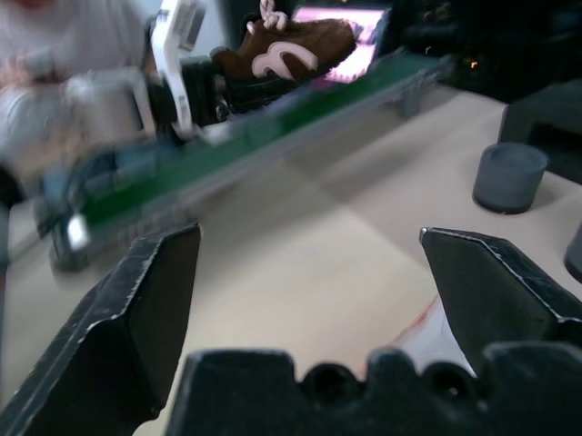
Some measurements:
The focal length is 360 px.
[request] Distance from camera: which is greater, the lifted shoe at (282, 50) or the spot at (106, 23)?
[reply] spot at (106, 23)
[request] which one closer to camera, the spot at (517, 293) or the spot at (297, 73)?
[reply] spot at (517, 293)
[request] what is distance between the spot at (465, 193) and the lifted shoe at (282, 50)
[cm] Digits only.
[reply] 28.7
